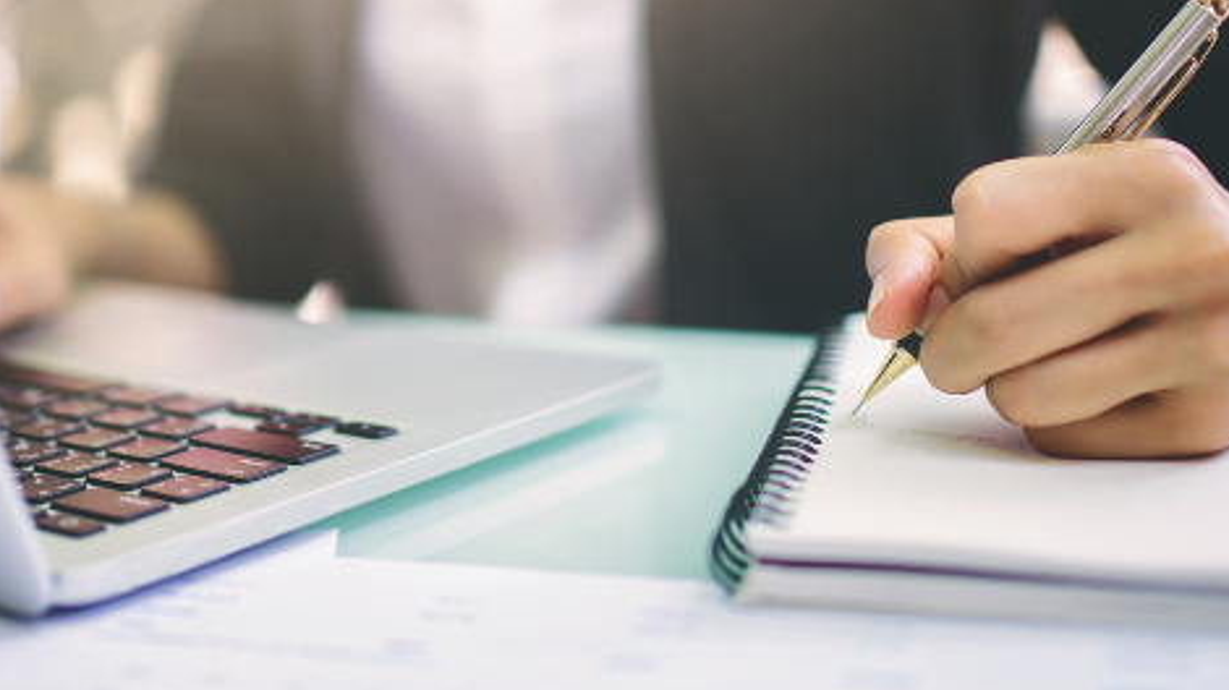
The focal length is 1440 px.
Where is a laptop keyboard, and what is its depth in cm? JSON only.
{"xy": [142, 448], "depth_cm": 34.3}
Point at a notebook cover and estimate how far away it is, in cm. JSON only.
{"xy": [1078, 510], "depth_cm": 27.8}
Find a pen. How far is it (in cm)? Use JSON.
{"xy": [1128, 105], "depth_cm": 31.3}
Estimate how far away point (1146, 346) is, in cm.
29.1
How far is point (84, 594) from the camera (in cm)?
27.6
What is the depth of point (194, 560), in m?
0.29
